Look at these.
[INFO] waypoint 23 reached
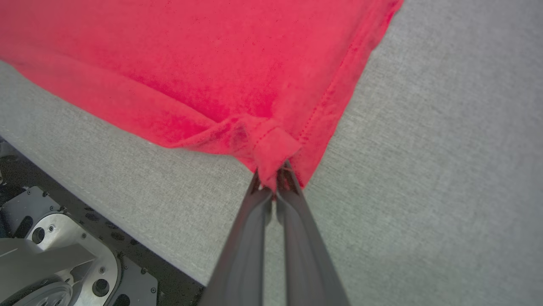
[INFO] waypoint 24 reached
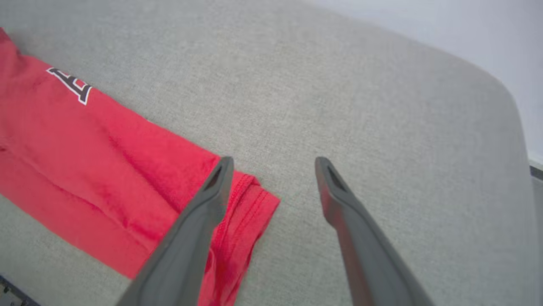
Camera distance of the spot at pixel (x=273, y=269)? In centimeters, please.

18.1 cm

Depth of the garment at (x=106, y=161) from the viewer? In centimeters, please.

19.4 cm

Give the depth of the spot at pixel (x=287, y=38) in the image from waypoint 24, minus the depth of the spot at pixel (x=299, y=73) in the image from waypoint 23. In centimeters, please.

15.8 cm

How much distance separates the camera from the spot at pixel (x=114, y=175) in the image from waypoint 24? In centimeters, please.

19.0 cm

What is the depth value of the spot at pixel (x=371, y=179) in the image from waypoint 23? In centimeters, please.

12.8 cm

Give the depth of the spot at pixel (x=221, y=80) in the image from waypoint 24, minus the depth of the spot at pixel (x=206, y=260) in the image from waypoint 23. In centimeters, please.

11.4 cm

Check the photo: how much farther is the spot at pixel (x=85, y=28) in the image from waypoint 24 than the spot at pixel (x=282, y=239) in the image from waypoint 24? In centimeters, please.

8.2 cm

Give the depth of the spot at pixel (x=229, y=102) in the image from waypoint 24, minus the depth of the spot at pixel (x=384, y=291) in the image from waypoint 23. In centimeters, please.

11.0 cm

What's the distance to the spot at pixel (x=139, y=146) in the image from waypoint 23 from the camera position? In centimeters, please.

13.6 cm

